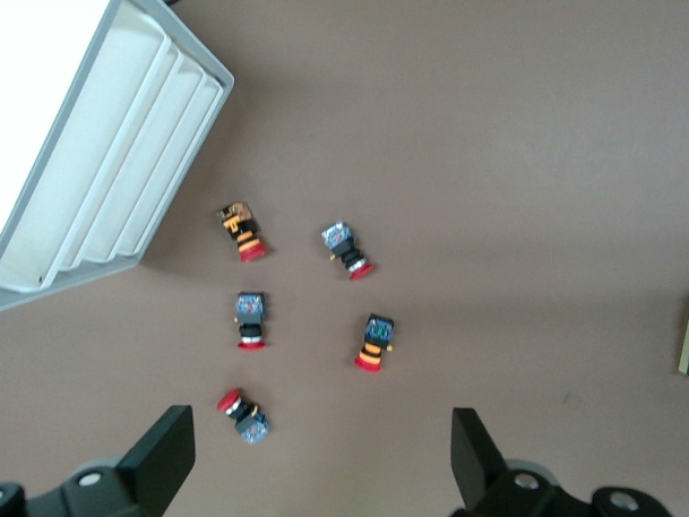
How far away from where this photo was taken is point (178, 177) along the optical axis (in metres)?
0.58

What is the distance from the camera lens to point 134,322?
0.63 metres

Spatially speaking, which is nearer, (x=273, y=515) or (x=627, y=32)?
(x=627, y=32)

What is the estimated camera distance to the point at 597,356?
632 millimetres

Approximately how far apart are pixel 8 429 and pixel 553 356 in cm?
81.7

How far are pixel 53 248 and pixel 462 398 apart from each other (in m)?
0.55

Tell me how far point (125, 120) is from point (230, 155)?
0.675 ft

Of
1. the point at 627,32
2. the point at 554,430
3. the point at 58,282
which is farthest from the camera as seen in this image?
the point at 554,430

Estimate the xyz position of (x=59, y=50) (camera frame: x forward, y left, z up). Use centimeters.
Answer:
(30.9, 19.9, 14.6)

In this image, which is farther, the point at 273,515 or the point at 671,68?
the point at 273,515

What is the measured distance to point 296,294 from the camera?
62.0cm

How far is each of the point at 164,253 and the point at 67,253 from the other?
0.569 ft

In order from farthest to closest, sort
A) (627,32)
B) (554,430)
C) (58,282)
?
(554,430)
(627,32)
(58,282)

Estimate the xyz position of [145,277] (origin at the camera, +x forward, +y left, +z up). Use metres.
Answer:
(0.618, 0.280, -0.027)

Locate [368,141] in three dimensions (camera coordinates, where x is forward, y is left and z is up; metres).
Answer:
(0.591, -0.032, 0.156)

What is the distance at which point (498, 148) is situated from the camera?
592 millimetres

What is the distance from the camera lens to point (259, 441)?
653 mm

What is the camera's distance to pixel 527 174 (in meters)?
0.60

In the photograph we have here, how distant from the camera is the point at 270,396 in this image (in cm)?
64.3

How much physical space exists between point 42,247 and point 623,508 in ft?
1.47

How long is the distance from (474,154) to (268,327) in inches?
14.70

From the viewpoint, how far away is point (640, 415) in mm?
645

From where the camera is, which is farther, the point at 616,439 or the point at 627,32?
the point at 616,439
